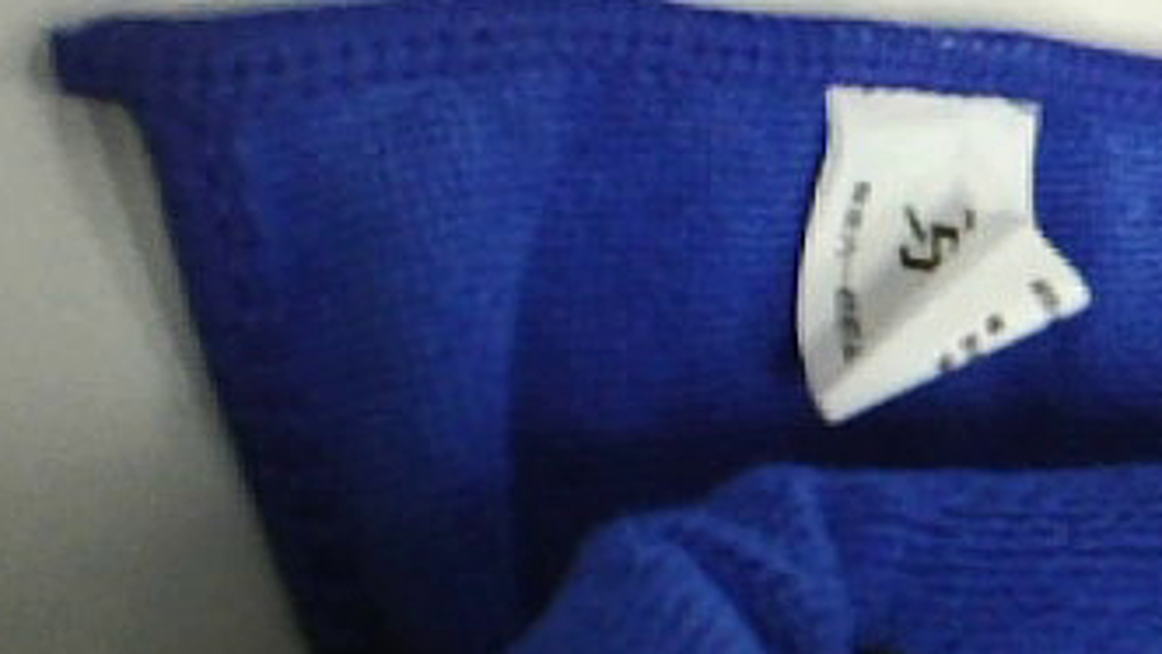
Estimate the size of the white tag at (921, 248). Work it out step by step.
True size ~ 2.3 cm
Opposite edges: (878, 89), (955, 369)
Size in pixels = sqrt((955 - 878)**2 + (369 - 89)**2) = 290 px
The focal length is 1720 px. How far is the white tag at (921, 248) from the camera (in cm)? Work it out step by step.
Depth = focal length * true size / size in pixels = 1720 * 2.3 / 290 = 13.6 cm
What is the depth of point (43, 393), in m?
0.11
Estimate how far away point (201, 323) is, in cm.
11.3
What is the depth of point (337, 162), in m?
0.11
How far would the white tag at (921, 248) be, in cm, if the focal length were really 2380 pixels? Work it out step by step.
Depth = focal length * true size / size in pixels = 2380 * 2.3 / 290 = 18.9 cm
